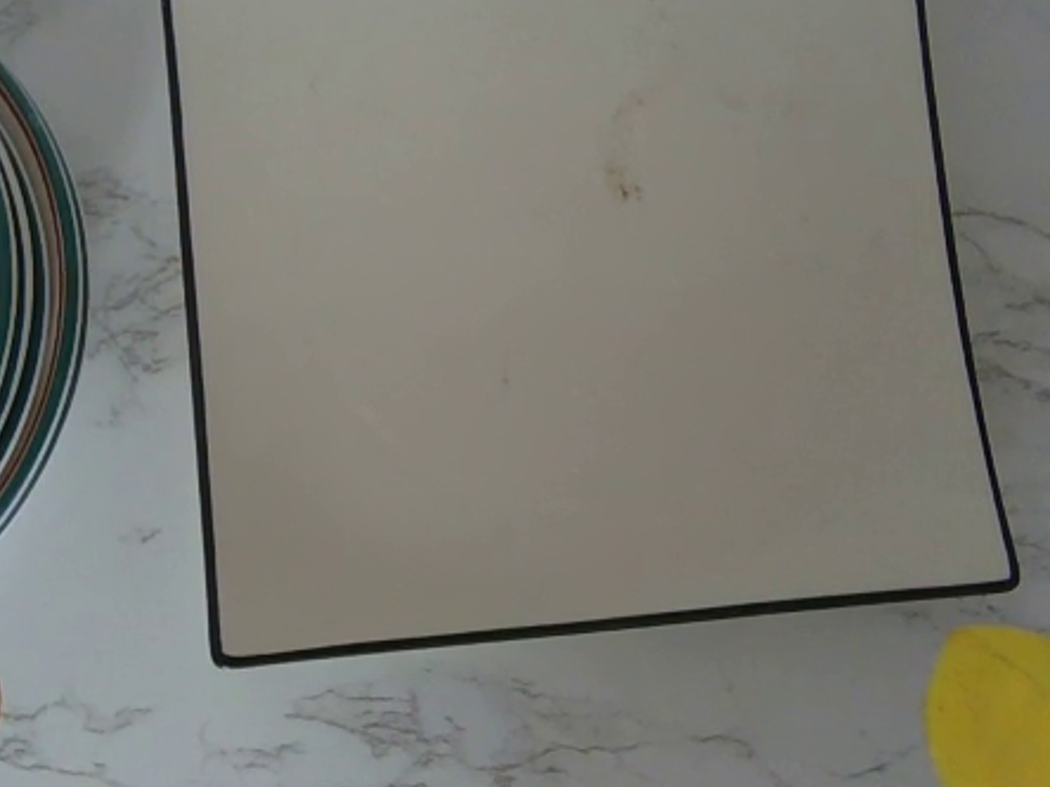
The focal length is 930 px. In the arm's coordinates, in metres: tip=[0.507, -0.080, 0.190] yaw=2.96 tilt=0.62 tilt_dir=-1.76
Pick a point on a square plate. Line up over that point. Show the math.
Square plate: pixel (573, 244)
Spot straight below the gripper: (460, 551)
Error right in the picture: about 0.031 m
Error up in the picture: about 0.089 m
Picture right, in the arm's axes = (cos(yaw), sin(yaw)) = (cos(2.96), sin(2.96)) = (-0.984, 0.181)
Picture up, in the arm's axes = (-sin(yaw), cos(yaw)) = (-0.181, -0.984)
Move = error right * picture right + error up * picture up = 0.031 * (-0.984, 0.181) + 0.089 * (-0.181, -0.984) = (-0.047, -0.082) m
Target = tip + move = (0.507, -0.080) + (-0.047, -0.082) = (0.460, -0.162) m
Length of the move = sqrt((-0.047)^2 + (-0.082)^2) = 0.095 m
Lined up to begin with (within 0.02 m)? 0.095 >= 0.02, so no
